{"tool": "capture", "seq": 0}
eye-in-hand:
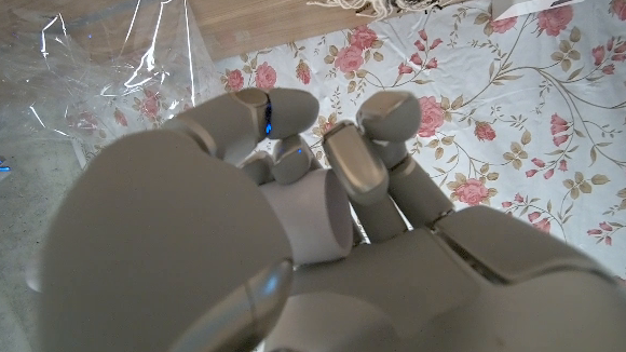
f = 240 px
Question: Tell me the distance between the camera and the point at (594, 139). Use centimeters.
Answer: roughly 44 centimetres

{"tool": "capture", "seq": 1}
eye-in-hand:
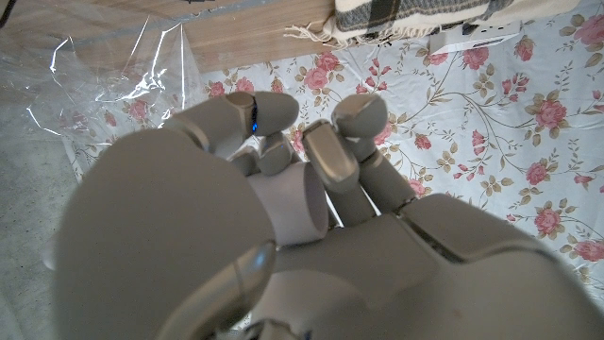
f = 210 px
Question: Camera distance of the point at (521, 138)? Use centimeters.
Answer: roughly 50 centimetres

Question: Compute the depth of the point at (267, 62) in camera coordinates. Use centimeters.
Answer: roughly 56 centimetres

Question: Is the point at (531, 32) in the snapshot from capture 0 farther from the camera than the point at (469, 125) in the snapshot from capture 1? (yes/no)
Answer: no

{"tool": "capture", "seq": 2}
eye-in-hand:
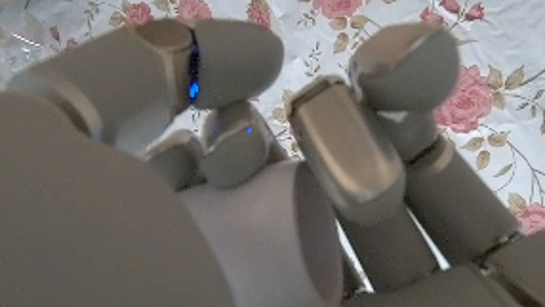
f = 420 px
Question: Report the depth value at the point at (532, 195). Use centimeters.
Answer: roughly 54 centimetres

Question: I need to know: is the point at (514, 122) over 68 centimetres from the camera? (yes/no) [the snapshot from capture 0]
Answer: no

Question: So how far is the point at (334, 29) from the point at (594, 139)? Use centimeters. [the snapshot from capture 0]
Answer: roughly 53 centimetres

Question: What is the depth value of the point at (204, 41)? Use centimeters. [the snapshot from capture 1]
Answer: roughly 40 centimetres

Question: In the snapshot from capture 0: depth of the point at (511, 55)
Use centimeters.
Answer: roughly 46 centimetres

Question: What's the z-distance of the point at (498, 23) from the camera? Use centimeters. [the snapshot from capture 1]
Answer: roughly 35 centimetres

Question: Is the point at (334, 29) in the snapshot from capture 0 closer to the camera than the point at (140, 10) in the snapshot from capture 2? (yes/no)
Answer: yes

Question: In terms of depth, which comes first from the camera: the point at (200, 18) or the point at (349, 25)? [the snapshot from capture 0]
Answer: the point at (200, 18)

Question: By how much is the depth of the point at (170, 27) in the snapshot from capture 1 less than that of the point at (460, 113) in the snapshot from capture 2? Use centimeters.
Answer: 21 centimetres

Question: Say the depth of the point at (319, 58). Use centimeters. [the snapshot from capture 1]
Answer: roughly 54 centimetres

